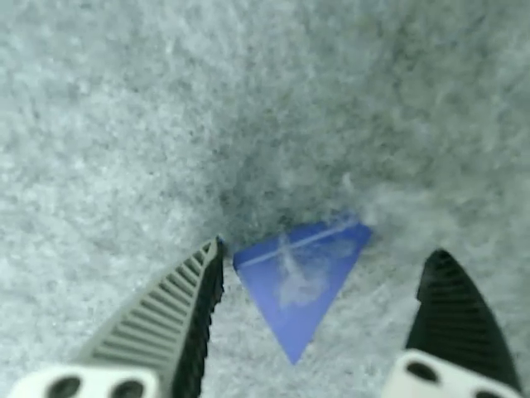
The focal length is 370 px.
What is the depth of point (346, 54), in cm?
9.5
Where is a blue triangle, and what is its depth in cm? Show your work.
Position in the image: (293, 274)
Endpoints: (249, 248), (334, 297)
Size in pixels = √((334 - 249)² + (297 - 248)²) = 98 px
Physical size ≈ 3.3 cm
Depth = focal length × physical size / size in pixels = 370 × 3.3 / 98 = 12.5 cm
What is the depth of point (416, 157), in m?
0.106
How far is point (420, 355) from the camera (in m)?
0.076
